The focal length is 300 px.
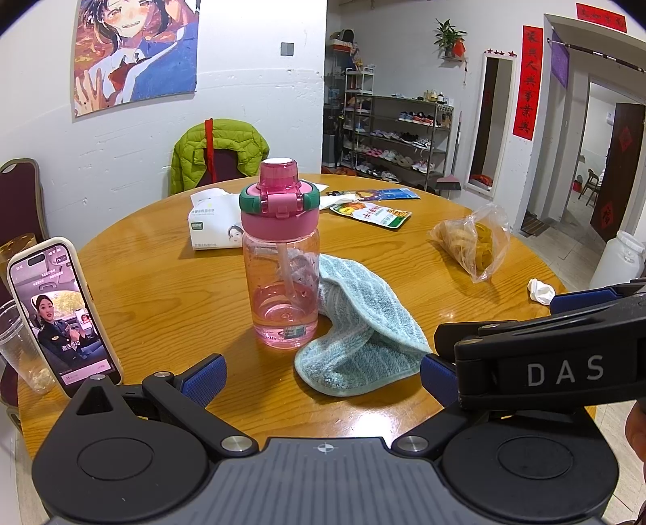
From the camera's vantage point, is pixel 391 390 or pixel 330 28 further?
pixel 330 28

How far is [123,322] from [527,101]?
2.889 m

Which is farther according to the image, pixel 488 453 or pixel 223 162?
pixel 223 162

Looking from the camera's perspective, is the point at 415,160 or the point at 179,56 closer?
the point at 179,56

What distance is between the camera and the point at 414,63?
2.456 metres

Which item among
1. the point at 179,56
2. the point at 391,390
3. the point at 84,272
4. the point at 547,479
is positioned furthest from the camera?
the point at 179,56

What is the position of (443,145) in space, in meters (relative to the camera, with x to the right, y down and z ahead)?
(1.154, -1.390, 2.622)

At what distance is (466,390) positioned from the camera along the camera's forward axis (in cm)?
7.6

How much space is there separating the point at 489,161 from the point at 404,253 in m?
2.651

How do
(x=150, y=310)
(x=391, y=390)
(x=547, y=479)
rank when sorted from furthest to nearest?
(x=150, y=310), (x=391, y=390), (x=547, y=479)

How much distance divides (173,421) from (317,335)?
26.1 centimetres

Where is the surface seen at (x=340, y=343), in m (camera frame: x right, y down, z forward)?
(0.012, 0.055, 0.278)

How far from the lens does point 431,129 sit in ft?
8.377

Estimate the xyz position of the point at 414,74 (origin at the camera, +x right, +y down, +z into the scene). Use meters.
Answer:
(0.919, -2.216, 2.523)

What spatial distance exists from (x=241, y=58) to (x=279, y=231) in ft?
5.350

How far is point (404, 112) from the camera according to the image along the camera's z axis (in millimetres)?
2695

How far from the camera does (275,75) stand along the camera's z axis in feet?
4.670

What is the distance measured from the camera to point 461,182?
2642mm

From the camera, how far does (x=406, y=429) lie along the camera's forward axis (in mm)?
240

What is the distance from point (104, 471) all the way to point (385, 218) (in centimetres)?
61.1

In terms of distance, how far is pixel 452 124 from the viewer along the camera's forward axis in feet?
8.054

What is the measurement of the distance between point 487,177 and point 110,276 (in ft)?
9.881

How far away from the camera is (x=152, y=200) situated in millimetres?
1406
